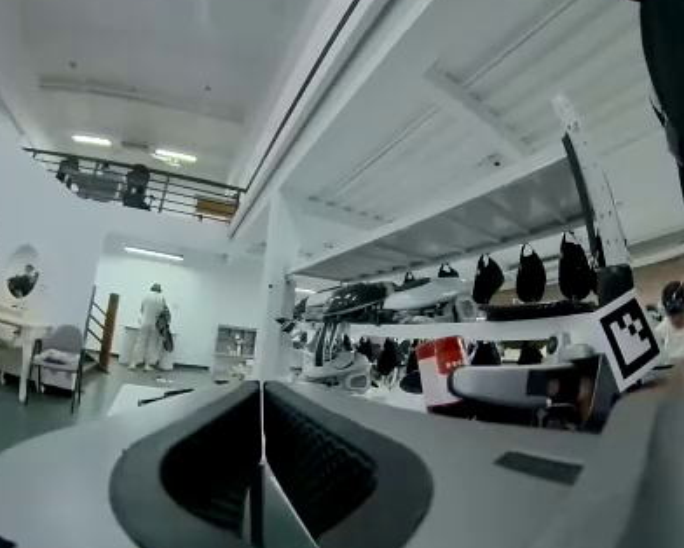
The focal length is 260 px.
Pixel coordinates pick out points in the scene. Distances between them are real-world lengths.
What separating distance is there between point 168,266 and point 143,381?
7.770 ft

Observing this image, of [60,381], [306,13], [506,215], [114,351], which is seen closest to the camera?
[506,215]

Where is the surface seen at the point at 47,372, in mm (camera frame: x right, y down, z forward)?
(-2640, 1051, 1424)

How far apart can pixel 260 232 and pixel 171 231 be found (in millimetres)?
1747

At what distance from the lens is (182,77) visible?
3.69 meters

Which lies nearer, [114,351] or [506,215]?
[506,215]

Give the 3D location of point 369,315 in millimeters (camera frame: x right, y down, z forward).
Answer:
(124, 184, 1222)

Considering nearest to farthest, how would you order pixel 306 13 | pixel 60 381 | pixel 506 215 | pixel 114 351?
pixel 506 215 < pixel 60 381 < pixel 306 13 < pixel 114 351

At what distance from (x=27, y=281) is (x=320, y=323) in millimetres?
2925

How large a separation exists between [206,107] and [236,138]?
115.3 cm

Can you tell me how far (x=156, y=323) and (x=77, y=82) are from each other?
18.044 ft

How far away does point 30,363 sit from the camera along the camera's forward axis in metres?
1.20

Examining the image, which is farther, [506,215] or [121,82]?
[121,82]

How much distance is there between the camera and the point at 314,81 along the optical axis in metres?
1.58

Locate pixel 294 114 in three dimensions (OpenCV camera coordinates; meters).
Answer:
(-0.334, -1.311, 1.923)

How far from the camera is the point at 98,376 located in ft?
8.26

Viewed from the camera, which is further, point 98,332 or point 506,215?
point 98,332

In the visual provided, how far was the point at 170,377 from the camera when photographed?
3625 millimetres

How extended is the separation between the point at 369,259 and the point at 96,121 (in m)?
7.28

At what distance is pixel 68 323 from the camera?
5.564 ft

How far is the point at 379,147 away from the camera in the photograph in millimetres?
2136

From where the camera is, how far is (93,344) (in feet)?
9.54

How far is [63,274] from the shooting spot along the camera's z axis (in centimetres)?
170.9
